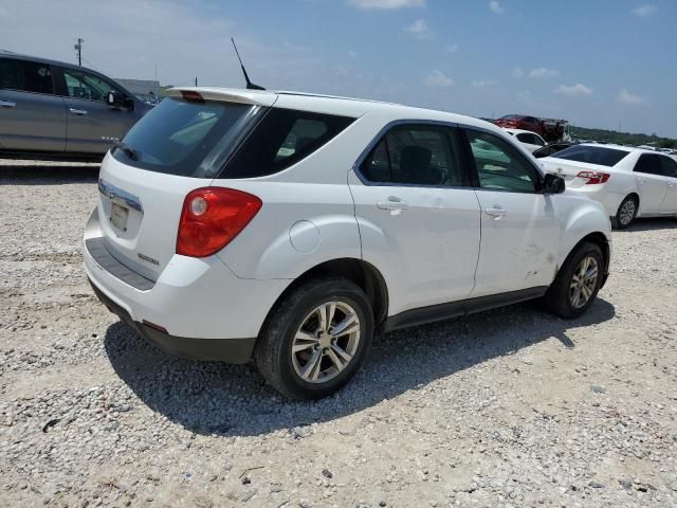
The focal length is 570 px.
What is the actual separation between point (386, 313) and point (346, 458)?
996 millimetres

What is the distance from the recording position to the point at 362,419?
130 inches

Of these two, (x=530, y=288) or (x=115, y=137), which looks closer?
(x=530, y=288)

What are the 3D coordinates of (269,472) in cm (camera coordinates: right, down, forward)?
(-34, 106, 277)

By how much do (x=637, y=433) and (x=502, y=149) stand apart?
218 centimetres

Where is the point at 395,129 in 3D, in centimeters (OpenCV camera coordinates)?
(35, -78, 356)

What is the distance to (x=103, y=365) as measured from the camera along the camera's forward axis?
3.55 metres

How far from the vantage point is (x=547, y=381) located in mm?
4035

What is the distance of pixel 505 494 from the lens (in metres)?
2.79

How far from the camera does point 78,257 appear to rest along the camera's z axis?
5.45 m

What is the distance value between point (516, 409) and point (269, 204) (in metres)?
2.05

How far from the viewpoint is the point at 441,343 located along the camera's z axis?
4461 millimetres

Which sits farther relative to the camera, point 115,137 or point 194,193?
point 115,137

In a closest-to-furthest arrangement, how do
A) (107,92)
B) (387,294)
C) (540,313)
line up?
(387,294), (540,313), (107,92)

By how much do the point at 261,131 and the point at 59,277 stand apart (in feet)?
9.36

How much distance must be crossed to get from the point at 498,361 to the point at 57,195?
22.5ft

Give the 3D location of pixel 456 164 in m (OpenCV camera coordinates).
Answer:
(0.82, -0.62, 3.95)

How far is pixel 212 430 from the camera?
3.05 m

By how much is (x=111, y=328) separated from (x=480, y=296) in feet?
8.81

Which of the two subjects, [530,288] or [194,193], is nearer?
[194,193]

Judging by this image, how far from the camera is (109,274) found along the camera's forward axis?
10.4ft

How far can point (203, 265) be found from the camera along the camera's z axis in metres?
2.78

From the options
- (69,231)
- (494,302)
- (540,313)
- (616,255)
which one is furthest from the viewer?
(616,255)
